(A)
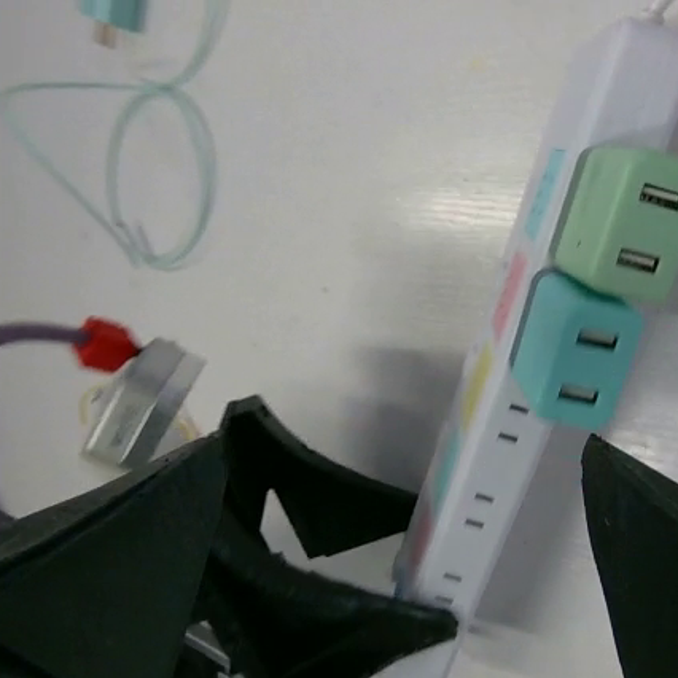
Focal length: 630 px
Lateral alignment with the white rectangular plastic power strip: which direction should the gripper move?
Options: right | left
right
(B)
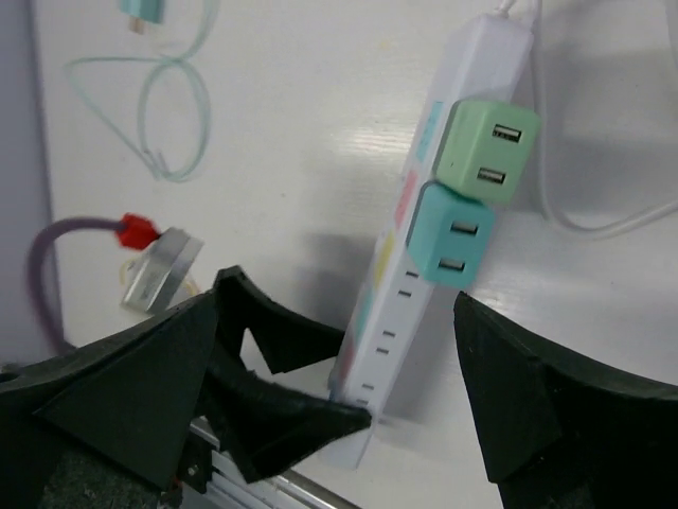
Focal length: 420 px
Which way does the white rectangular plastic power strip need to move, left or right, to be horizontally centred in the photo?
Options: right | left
left
